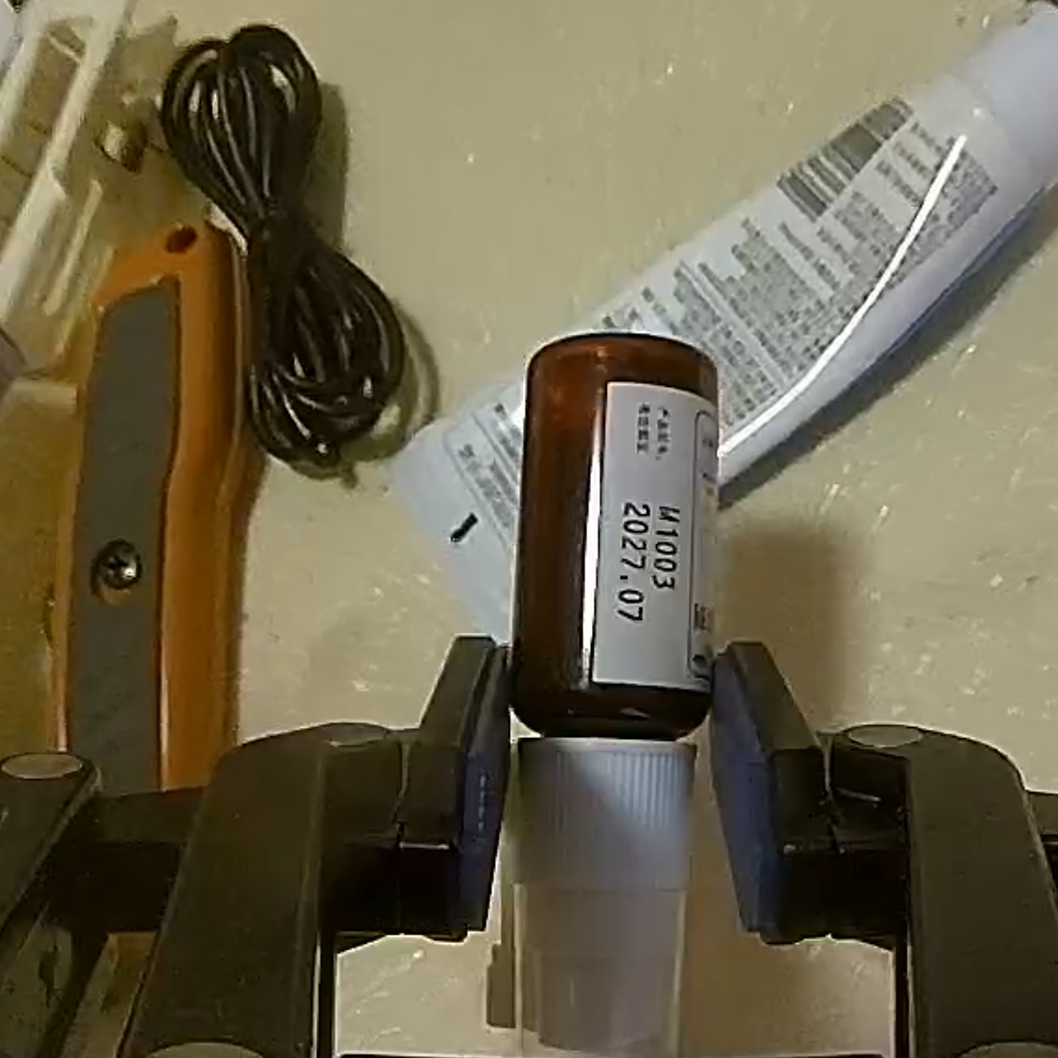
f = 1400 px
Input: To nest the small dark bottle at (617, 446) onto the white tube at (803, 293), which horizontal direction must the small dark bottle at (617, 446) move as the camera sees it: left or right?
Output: Right
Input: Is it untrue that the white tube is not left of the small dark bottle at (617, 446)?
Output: No
